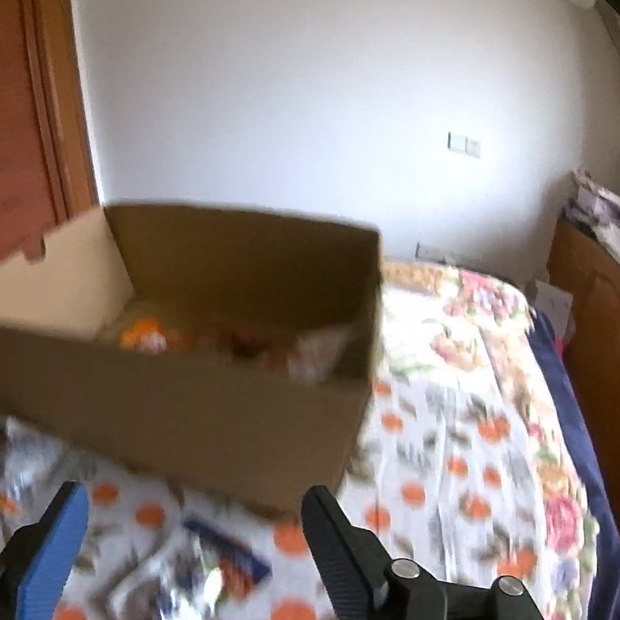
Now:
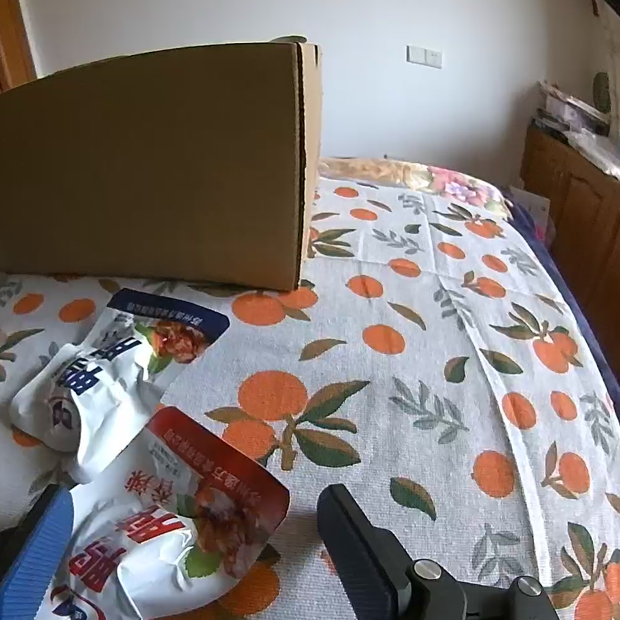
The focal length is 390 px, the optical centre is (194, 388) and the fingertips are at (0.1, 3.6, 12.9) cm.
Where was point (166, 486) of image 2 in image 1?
out of view
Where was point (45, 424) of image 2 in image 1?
out of view
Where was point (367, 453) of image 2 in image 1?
out of view
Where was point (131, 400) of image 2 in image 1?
out of view
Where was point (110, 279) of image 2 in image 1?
[176, 483]
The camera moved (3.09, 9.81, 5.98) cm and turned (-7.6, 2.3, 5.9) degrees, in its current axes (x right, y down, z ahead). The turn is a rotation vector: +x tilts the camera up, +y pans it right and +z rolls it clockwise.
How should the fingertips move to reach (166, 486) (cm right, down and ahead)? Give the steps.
In image 1: out of view, so can't triangulate
Depth: about 12.7 cm
Right of the camera = (x - centre x) * depth / focal length = (166 - 194) * 12.7 / 390 = -0.9 cm
Down from the camera = (y - centre y) * depth / focal length = (486 - 388) * 12.7 / 390 = 3.2 cm
Offset = (right, down, depth) - fingertips = (-0.9, 3.2, 12.7) - (0.1, 3.6, 12.9) = (-1.0, -0.4, -0.2) cm
If I closed now, would that point be between the fingertips? yes
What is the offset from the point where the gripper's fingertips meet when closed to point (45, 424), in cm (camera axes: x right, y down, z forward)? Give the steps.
In image 1: out of view, so can't triangulate
Depth: about 14.7 cm
Right of the camera: about -6.0 cm
Down from the camera: about 1.4 cm
Offset = (right, down, depth) - fingertips = (-6.0, 1.4, 14.7) - (0.1, 3.6, 12.9) = (-6.1, -2.2, 1.8) cm
If I closed now, would that point be between the fingertips? no
